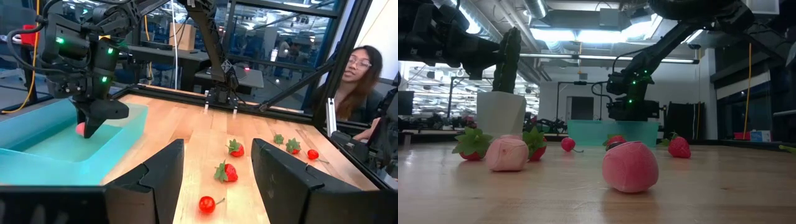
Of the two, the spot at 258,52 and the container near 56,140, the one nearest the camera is the container near 56,140.
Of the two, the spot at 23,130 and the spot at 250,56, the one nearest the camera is the spot at 23,130.
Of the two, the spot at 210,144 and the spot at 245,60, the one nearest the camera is the spot at 210,144.
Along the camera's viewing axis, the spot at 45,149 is 387 mm out.
